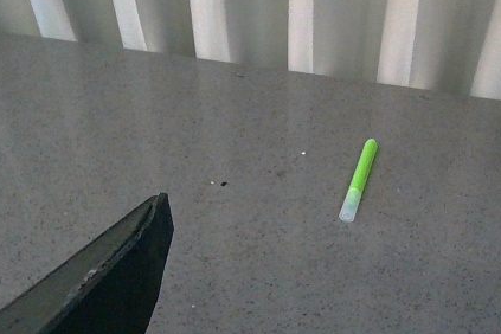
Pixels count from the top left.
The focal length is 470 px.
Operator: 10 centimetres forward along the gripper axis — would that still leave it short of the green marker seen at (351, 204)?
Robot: Yes
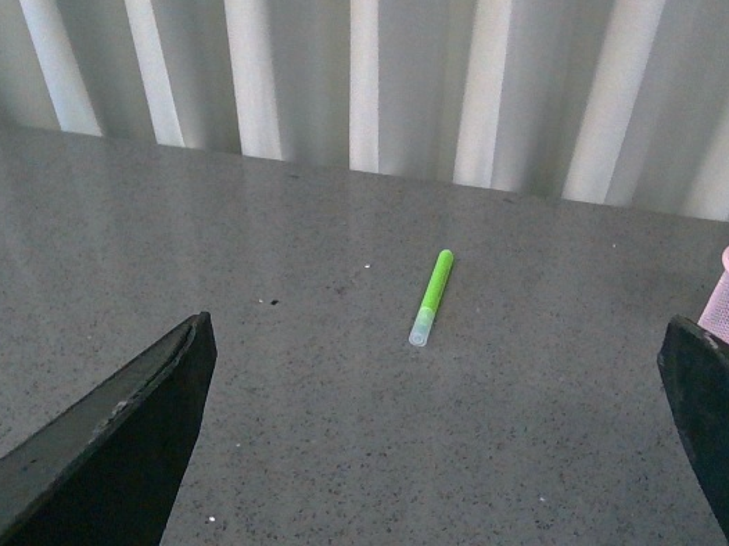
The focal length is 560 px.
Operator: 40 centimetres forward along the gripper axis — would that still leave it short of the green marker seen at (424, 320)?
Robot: No
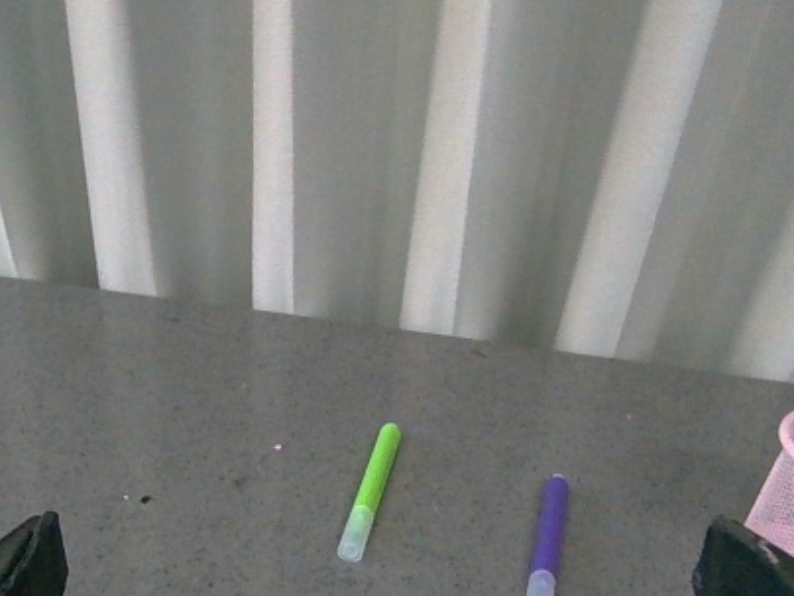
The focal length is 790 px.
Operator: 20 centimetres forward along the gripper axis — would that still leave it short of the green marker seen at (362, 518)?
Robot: Yes
